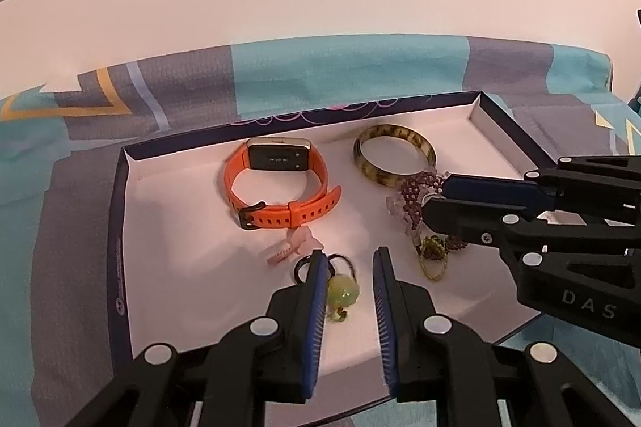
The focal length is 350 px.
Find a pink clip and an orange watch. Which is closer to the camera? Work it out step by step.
Pink clip: pixel (298, 241), depth: about 19.3 cm
Orange watch: pixel (260, 154), depth: about 22.5 cm
Compare the depths: 19.3 < 22.5
Closer: pink clip
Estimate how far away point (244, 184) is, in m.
0.22
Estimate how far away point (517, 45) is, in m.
0.39
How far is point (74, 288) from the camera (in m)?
0.15
